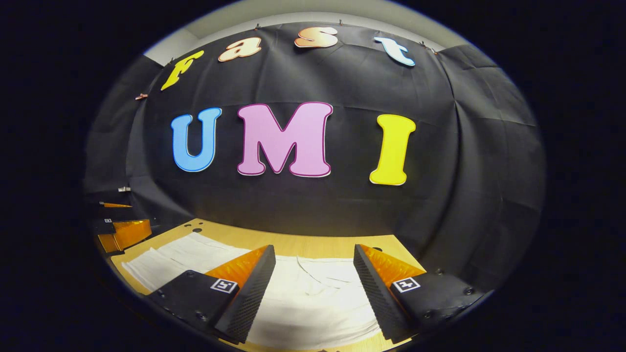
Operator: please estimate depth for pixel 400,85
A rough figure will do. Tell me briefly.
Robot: Approximately 45 centimetres.
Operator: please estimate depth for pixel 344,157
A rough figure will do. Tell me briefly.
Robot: Approximately 57 centimetres.
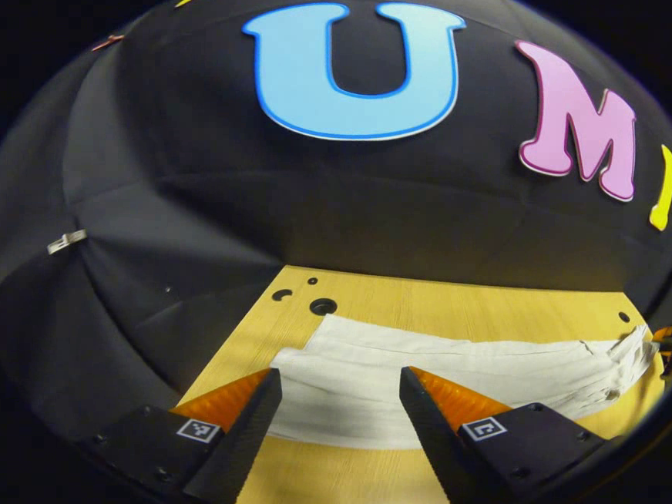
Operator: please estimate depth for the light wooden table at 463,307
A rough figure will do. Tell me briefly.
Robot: Approximately 45 centimetres.
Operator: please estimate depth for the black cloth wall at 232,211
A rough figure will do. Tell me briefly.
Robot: Approximately 48 centimetres.
